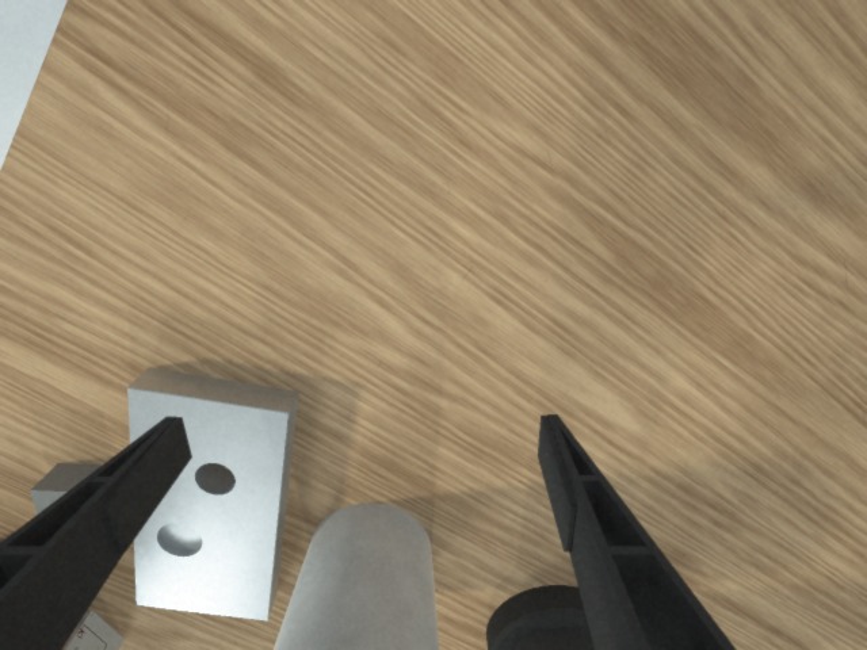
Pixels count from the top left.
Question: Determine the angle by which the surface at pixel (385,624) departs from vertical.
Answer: 3 deg

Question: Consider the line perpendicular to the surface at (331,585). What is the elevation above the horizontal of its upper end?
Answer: 3 deg

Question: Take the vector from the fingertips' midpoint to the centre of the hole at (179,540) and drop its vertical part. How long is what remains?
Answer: 7.5 in

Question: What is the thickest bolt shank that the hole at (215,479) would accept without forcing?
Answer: 0.9 in

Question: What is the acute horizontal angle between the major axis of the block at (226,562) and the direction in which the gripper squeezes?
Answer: 78 deg

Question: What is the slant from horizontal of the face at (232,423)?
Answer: 0 deg

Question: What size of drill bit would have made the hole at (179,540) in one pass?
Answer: 1.0 in

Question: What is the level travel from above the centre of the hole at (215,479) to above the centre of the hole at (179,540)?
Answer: 2.0 in

